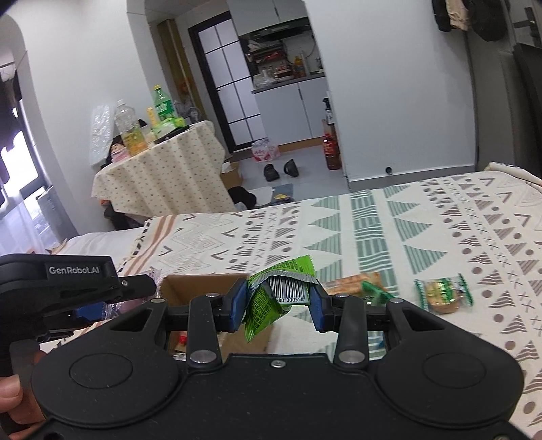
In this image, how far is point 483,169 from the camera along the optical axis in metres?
1.180

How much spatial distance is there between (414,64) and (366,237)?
1.250 metres

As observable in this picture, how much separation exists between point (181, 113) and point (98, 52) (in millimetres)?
1547

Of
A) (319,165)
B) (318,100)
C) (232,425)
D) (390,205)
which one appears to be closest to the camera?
(232,425)

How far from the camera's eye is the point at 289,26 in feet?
6.771

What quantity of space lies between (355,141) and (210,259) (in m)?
1.212

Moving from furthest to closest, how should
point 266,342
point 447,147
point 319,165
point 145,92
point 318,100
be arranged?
point 318,100
point 319,165
point 145,92
point 447,147
point 266,342

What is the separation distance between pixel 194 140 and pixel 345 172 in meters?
1.150

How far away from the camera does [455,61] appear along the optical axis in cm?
95.9

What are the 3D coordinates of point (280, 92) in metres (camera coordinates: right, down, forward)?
(0.025, -1.336, 2.365)

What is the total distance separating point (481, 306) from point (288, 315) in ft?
0.903

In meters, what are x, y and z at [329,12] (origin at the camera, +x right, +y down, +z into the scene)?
(0.275, -1.135, 0.996)

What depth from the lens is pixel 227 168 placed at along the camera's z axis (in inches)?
83.78

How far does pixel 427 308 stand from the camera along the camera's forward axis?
269 millimetres

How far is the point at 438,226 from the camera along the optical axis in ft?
1.304

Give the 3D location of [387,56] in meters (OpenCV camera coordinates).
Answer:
(0.599, -0.914, 1.076)

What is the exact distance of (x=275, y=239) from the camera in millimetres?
533

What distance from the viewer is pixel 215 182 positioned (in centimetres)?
96.5

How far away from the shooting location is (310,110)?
2417mm

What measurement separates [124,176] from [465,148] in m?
1.834

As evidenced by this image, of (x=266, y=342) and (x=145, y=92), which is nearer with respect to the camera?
(x=266, y=342)

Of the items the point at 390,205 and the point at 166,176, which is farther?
the point at 166,176

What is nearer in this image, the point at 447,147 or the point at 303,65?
the point at 447,147
